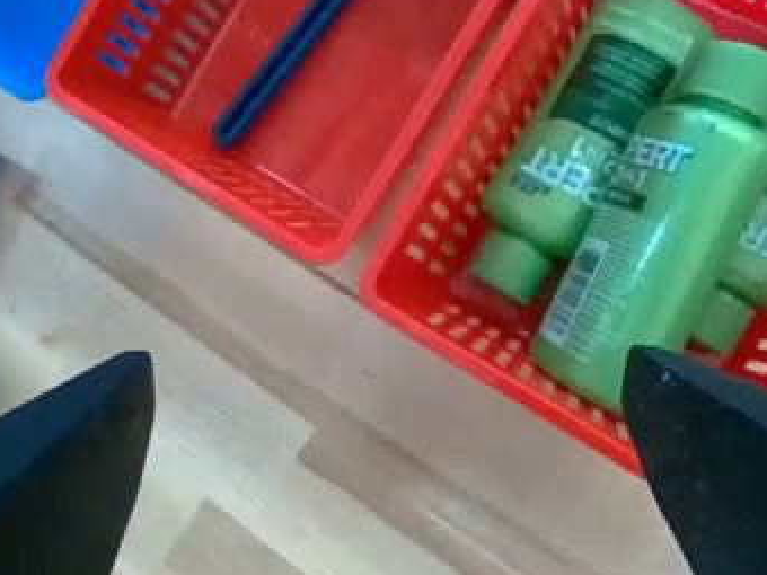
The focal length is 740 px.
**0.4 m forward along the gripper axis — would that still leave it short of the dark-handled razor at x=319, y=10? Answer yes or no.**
no

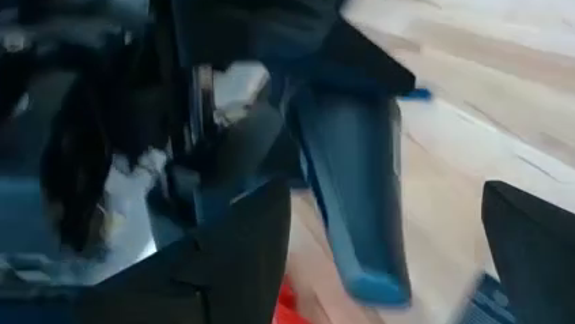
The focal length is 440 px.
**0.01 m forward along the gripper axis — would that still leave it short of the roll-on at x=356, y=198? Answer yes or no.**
yes

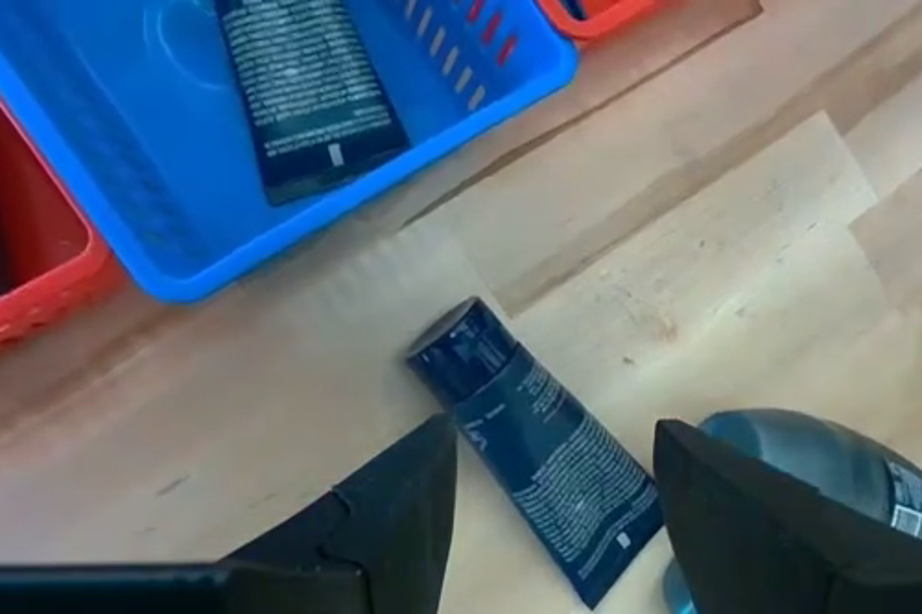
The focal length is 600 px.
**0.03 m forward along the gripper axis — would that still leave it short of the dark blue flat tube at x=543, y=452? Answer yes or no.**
yes

